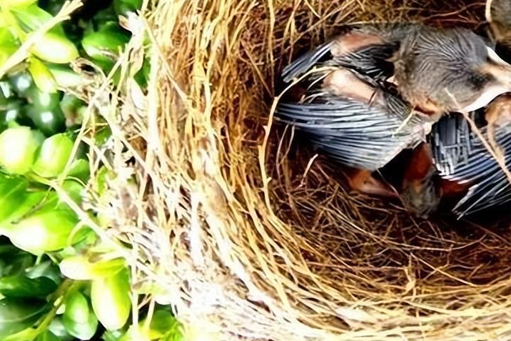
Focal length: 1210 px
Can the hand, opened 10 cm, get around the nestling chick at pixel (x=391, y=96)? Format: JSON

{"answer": true}

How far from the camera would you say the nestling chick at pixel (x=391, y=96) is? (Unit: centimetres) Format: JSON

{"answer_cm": 25.0}

